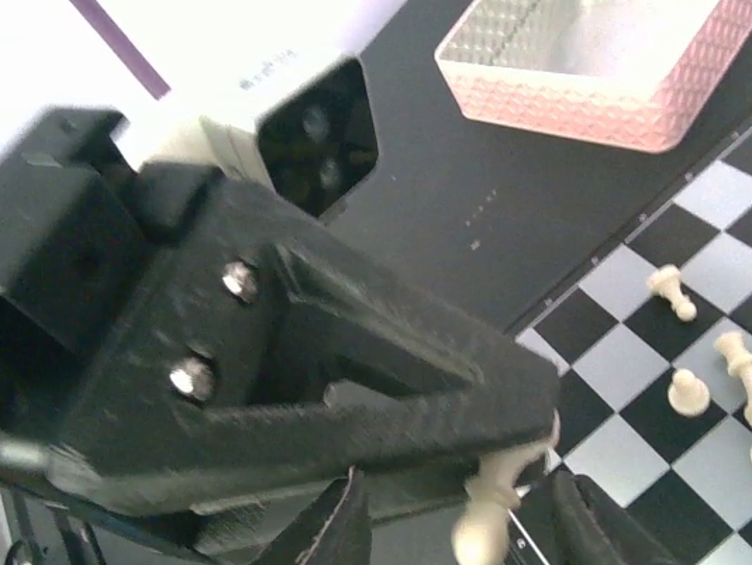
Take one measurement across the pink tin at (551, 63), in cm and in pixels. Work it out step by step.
Actual size ≈ 18.2 cm
Endpoints: (437, 63), (730, 63)
Size in pixels = 730 − 437 = 293 px
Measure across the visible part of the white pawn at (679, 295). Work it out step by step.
Actual size ≈ 2.5 cm
Endpoints: (656, 272), (697, 313)
Size in pixels = √((697 − 656)² + (313 − 272)²) = 58 px
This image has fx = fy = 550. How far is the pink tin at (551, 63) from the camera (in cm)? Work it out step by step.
Distance = focal length × actual size ÷ size in pixels = 550 × 18.2 ÷ 293 = 34.2 cm
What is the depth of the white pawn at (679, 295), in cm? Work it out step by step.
Distance = focal length × actual size ÷ size in pixels = 550 × 2.5 ÷ 58 = 23.7 cm
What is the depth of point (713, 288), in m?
0.247
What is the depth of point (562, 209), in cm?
32.8
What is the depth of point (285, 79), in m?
0.143
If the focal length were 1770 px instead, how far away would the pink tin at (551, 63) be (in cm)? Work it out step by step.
Distance = focal length × actual size ÷ size in pixels = 1770 × 18.2 ÷ 293 = 109.9 cm
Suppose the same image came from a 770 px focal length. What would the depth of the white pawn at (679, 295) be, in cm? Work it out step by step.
Distance = focal length × actual size ÷ size in pixels = 770 × 2.5 ÷ 58 = 33.2 cm
